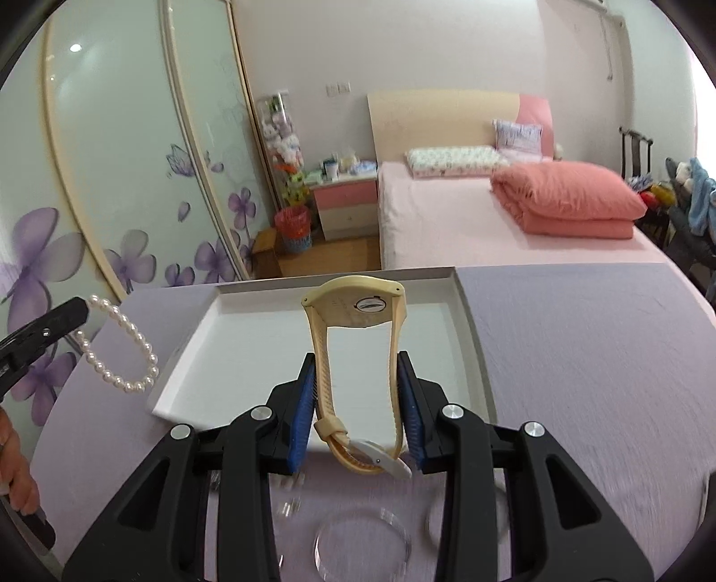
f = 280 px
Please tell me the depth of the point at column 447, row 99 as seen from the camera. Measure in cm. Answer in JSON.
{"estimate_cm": 158.2}
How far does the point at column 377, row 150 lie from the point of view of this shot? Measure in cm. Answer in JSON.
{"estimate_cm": 186.0}
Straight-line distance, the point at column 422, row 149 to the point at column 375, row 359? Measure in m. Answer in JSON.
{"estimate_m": 1.882}
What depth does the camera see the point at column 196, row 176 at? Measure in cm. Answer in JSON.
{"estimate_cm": 120.8}
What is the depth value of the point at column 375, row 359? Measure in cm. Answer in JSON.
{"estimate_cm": 26.8}
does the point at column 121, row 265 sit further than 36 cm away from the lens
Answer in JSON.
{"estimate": true}
